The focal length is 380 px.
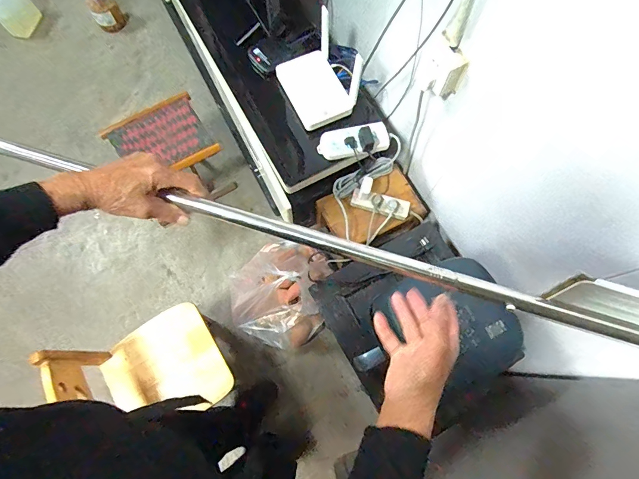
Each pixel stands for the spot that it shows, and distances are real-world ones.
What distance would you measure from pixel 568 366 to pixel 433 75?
77.8cm

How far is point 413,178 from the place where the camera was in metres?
1.22

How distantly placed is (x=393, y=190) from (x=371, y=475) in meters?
0.92

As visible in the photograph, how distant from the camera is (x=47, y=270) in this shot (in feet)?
4.21

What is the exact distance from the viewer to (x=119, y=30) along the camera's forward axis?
179.5 centimetres

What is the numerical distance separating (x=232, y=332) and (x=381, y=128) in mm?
821

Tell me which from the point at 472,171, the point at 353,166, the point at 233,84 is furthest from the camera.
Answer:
the point at 233,84

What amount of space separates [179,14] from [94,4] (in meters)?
0.41

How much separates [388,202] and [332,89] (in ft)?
1.20

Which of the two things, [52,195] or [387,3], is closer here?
[52,195]

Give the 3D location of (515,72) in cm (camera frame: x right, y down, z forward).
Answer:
(38.9, -33.0, 75.5)

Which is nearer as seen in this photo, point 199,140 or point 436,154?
point 436,154

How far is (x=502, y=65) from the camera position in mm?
756

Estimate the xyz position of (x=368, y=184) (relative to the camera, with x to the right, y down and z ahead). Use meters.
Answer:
(0.145, -0.163, 1.128)

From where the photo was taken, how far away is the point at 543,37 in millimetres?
690

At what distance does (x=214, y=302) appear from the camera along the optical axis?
4.526 feet

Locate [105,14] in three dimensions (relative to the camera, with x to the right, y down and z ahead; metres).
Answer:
(-0.997, -1.045, 1.728)

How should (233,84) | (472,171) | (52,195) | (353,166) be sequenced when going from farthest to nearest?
1. (233,84)
2. (353,166)
3. (472,171)
4. (52,195)

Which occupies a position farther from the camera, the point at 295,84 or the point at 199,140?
the point at 199,140

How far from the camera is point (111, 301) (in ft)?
4.55

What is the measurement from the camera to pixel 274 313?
1258 mm

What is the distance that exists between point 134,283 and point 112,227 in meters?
0.22

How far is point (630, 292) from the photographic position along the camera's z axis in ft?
1.35
